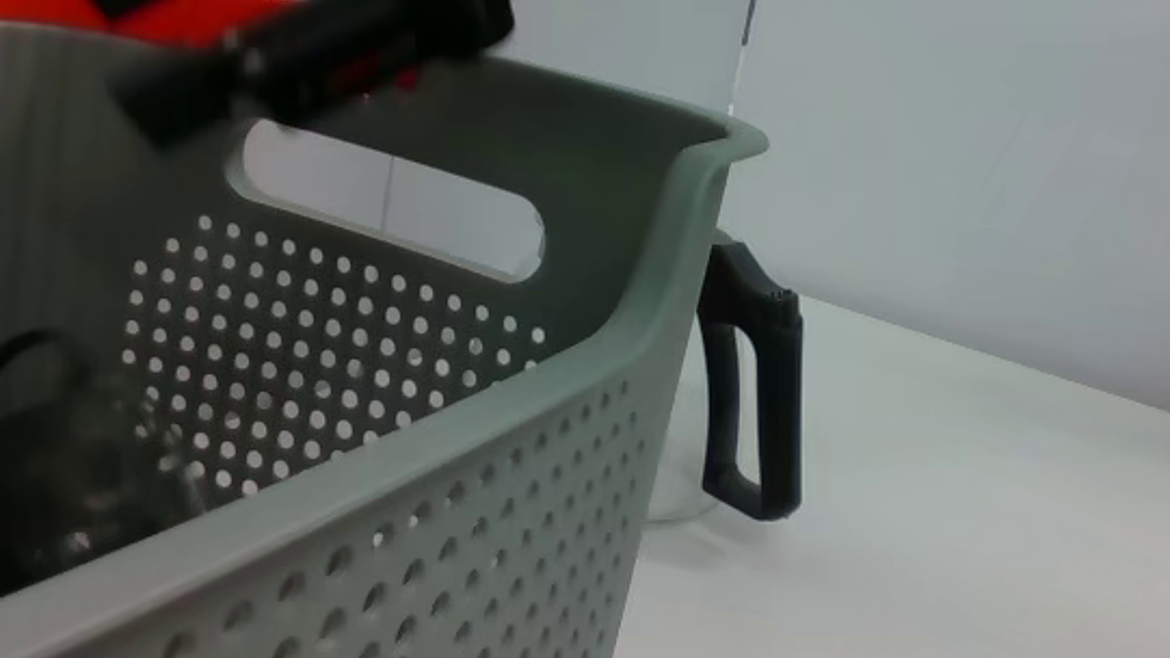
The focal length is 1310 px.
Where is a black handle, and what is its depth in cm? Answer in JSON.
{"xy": [742, 301], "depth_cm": 51.0}
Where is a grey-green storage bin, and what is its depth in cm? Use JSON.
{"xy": [420, 572], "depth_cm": 21.6}
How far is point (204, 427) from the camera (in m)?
0.42
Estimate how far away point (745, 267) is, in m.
0.52
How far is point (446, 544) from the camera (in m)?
0.22
